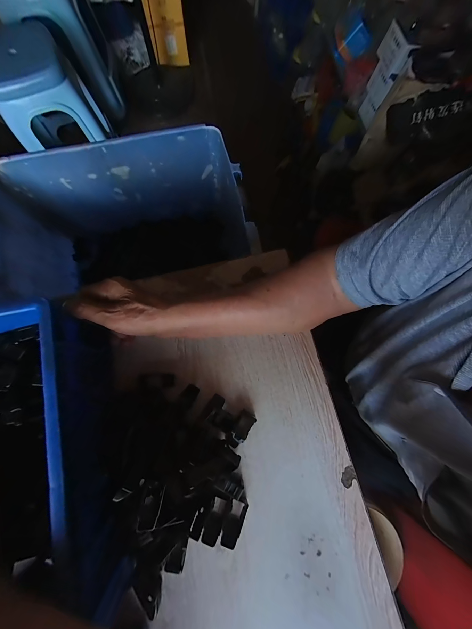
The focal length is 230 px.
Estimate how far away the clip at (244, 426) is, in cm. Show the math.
Endpoints: (250, 412), (234, 440)
True size: about 4.3 cm
Size in the image = sqrt((250 - 234)^2 + (440 - 412)^2) = 32 px
Distance from the camera = focal length * true size / size in the image = 230 * 4.3 / 32 = 30.9 cm
